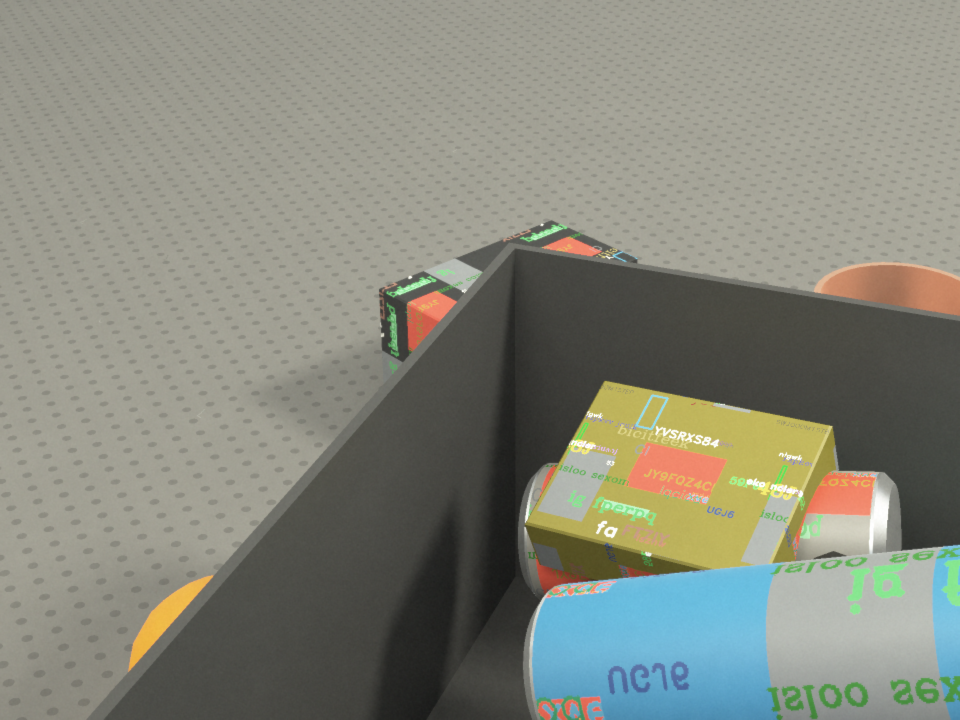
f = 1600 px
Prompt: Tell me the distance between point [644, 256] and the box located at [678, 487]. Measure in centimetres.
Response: 48

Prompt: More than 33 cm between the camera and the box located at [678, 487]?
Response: yes

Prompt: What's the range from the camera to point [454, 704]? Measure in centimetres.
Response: 66

